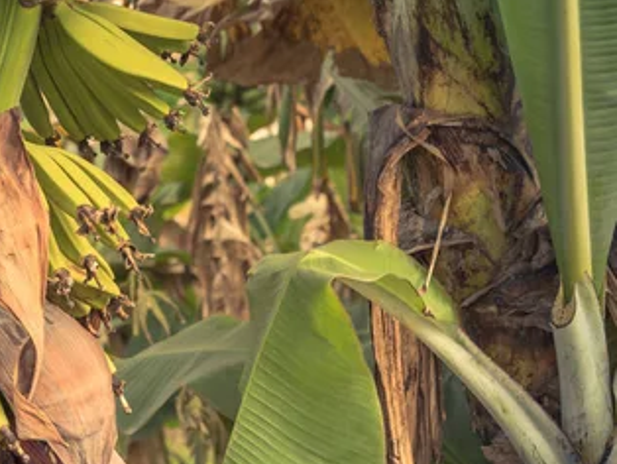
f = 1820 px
camera to the green banana at pixel <116, 48> distance pls
Answer: The distance between the camera and the green banana at pixel <116, 48> comes out to 1.46 m.
Jaw opening for the green banana at pixel <116, 48>?
Answer: For the green banana at pixel <116, 48>, the width is 0.03 m.
